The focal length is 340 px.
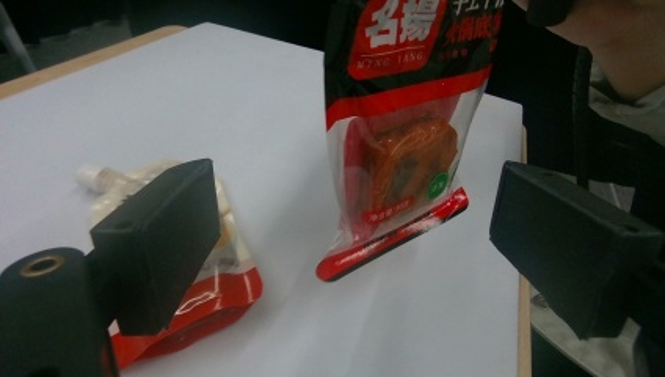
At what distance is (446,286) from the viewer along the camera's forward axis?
235 millimetres

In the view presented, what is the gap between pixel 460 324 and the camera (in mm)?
215

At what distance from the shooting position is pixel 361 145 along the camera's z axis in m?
0.142

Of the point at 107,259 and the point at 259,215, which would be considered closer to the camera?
the point at 107,259

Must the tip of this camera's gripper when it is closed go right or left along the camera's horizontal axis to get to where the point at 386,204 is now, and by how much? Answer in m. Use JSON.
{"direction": "right", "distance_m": 0.022}

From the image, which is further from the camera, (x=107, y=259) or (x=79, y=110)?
(x=79, y=110)

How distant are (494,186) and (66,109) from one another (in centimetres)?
43.4

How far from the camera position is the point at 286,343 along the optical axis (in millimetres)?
196

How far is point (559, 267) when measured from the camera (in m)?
0.077

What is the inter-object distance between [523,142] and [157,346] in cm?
40.2

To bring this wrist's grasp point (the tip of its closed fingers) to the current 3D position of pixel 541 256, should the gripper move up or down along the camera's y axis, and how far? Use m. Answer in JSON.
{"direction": "down", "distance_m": 0.021}

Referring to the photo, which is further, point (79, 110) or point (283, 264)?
point (79, 110)

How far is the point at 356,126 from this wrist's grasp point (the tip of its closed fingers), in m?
0.036

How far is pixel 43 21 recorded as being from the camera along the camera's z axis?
6.057 feet

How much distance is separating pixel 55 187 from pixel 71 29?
7.803ft

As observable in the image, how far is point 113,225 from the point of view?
65mm

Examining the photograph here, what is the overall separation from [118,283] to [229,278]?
0.438 ft

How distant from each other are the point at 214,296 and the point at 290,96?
280 millimetres

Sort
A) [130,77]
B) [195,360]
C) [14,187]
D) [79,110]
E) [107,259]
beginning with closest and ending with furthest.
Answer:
1. [107,259]
2. [195,360]
3. [14,187]
4. [79,110]
5. [130,77]

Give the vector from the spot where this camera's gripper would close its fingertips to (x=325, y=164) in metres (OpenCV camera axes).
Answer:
(-0.011, -0.018, 0.213)

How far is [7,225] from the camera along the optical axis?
0.236 metres

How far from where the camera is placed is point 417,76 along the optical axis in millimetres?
141

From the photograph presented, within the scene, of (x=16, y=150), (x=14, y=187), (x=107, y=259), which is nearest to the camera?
(x=107, y=259)

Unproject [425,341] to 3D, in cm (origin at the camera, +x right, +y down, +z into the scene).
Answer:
(5.7, 9.2, 20.5)

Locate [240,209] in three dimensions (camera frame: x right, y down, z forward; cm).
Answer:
(-7.2, 1.7, 26.8)

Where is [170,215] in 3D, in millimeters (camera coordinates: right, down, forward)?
(-35, 6, 74)

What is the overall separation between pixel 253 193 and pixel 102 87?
250mm
